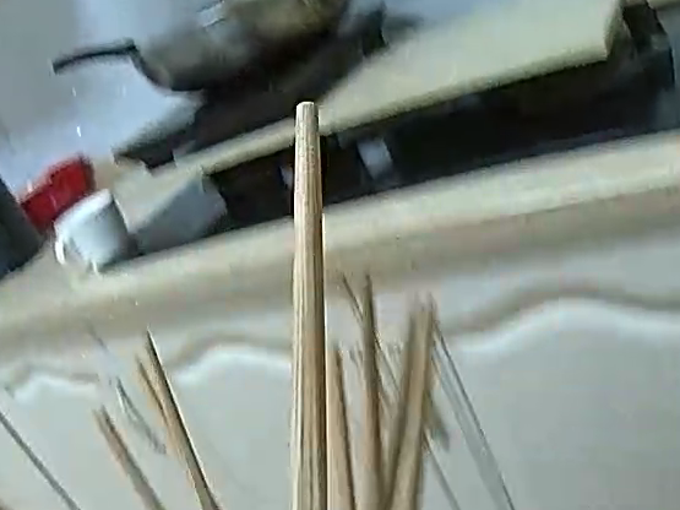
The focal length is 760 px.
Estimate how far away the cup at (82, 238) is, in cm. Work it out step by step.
Actual span ~ 10.2 cm
Opposite edges: (56, 251), (124, 219)
Span in the image = sqrt((124 - 56)**2 + (251 - 219)**2) = 75 px
Depth = focal length * actual span / span in the image = 760 * 10.2 / 75 = 103.4 cm
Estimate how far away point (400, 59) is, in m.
0.830
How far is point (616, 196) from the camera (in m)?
0.527
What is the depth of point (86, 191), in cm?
154.5
